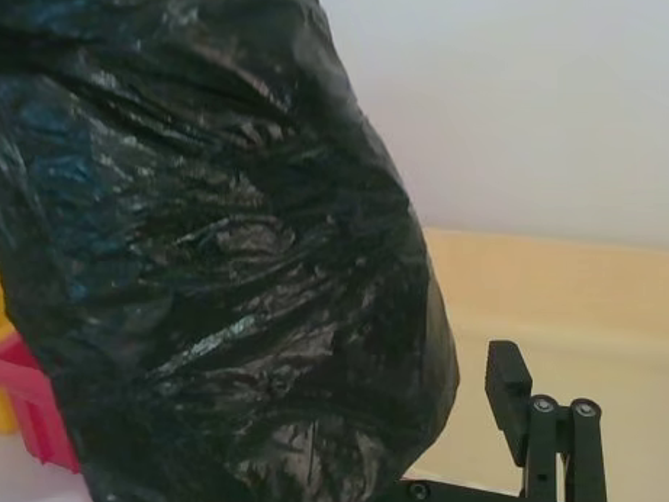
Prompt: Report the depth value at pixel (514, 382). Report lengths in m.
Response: 0.156

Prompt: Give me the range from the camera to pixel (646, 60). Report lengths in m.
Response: 0.397

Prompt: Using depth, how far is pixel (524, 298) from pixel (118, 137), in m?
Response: 0.407

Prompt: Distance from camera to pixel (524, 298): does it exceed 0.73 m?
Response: No

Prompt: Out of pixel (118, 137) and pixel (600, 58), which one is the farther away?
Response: pixel (600, 58)

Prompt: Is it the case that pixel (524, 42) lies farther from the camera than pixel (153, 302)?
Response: Yes

